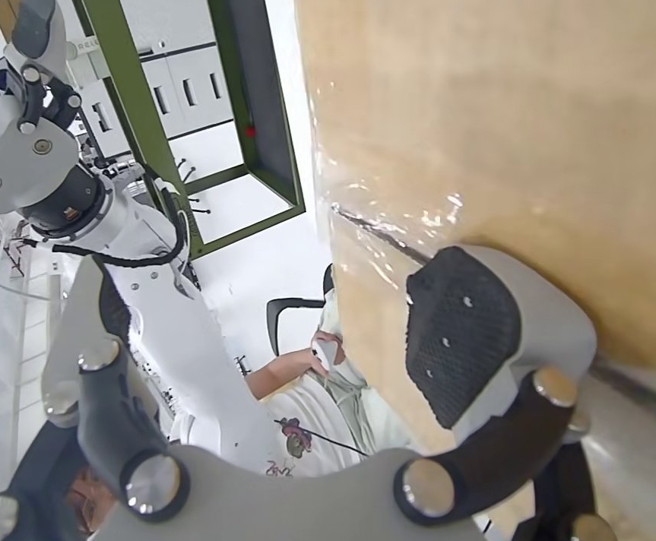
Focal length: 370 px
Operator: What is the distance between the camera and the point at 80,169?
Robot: It's 9.8 in away.
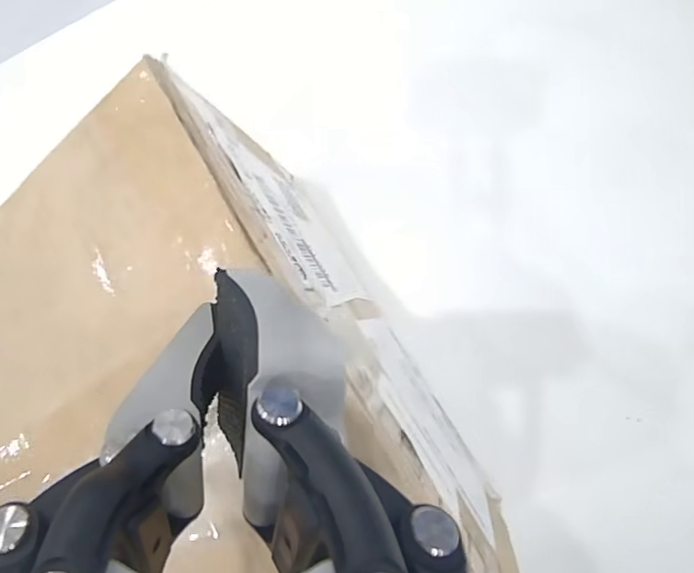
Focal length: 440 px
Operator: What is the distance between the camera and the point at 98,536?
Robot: It's 2.3 in away.
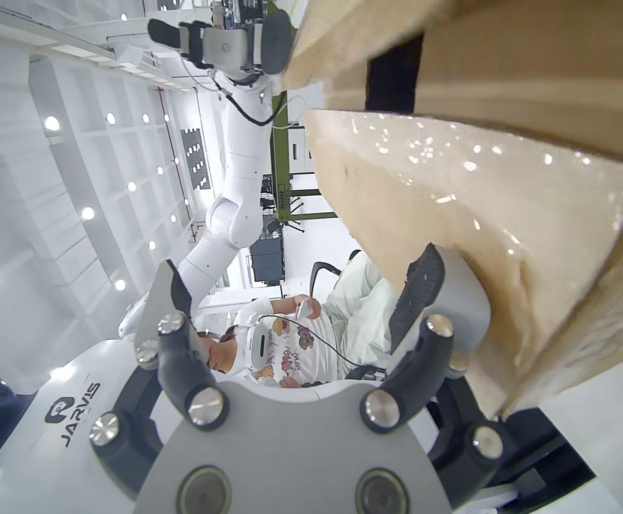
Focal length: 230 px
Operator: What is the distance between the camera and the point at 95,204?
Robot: It's 166.0 in away.
